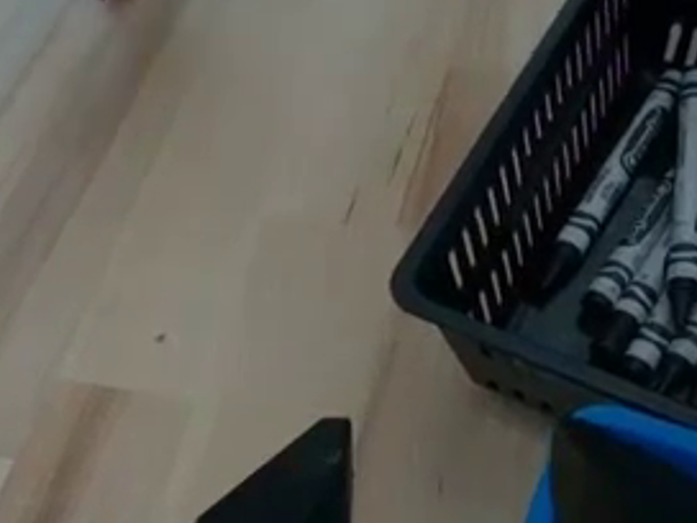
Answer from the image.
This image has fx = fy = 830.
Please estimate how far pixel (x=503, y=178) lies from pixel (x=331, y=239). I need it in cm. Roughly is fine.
around 7 cm
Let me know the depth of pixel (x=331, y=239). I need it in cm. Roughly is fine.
around 26 cm
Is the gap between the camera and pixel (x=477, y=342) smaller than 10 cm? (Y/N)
N
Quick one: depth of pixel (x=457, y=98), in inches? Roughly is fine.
around 11 in
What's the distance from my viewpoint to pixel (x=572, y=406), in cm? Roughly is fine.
around 18 cm
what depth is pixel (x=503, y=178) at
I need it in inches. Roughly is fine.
around 8 in
